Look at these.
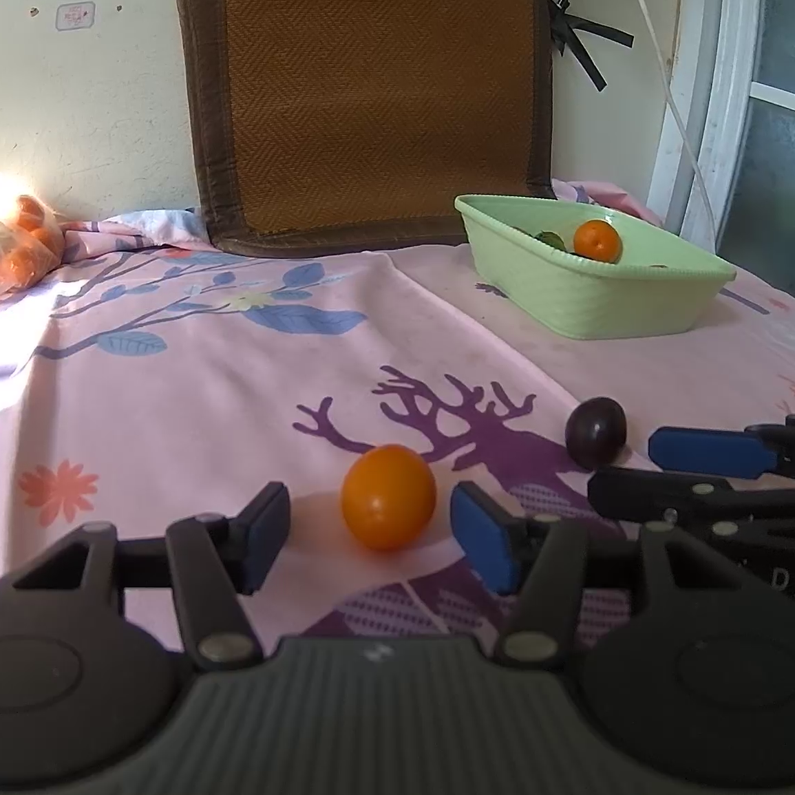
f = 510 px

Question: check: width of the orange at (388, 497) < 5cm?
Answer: Yes

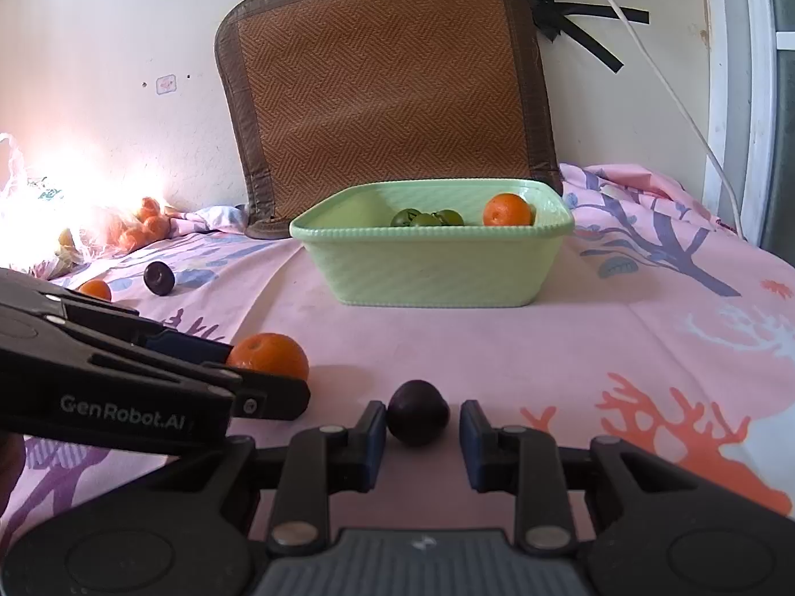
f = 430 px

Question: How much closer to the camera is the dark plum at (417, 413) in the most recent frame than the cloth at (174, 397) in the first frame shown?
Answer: 7.2cm

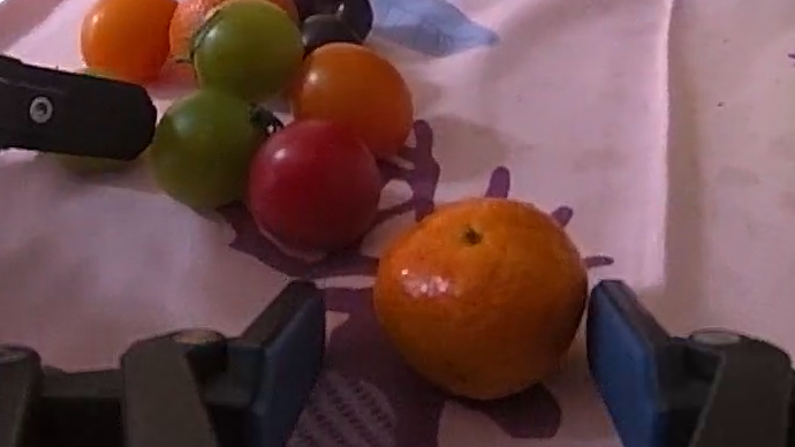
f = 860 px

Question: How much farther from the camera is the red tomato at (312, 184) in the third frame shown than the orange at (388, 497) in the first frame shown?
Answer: 3.8cm

